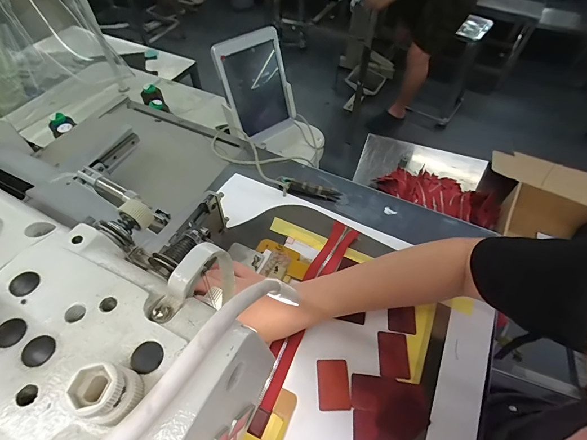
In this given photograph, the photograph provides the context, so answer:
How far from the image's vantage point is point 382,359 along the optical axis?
1.242ft

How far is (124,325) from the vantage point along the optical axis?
0.462ft

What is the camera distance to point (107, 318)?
14.3 centimetres

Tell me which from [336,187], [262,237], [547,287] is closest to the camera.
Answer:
[547,287]

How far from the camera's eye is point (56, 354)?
133 mm

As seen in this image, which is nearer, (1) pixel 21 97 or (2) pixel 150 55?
(1) pixel 21 97

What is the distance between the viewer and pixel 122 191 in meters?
0.399

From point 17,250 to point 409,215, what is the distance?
470 mm

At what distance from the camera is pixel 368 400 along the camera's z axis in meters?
0.355

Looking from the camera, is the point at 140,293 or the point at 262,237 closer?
the point at 140,293

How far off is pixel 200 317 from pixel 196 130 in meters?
0.560

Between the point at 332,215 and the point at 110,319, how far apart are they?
1.290ft

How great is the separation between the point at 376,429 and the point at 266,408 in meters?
0.118

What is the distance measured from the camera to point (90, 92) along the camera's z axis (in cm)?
86.7

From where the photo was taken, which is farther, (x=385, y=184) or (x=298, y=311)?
(x=385, y=184)

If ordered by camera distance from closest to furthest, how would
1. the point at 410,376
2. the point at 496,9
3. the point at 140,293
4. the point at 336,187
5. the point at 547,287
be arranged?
the point at 140,293 < the point at 547,287 < the point at 410,376 < the point at 336,187 < the point at 496,9

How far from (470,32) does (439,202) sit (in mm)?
1405

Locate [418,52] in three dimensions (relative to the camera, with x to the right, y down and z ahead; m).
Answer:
(0.734, -0.981, 1.881)

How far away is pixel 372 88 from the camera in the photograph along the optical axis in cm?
228.9

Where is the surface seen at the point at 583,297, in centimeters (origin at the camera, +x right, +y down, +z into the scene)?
(28.2, 7.6, 31.3)

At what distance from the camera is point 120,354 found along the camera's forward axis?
134 mm

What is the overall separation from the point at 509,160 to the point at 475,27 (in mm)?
1110

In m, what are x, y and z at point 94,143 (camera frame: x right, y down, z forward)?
(-0.377, -0.146, 0.609)
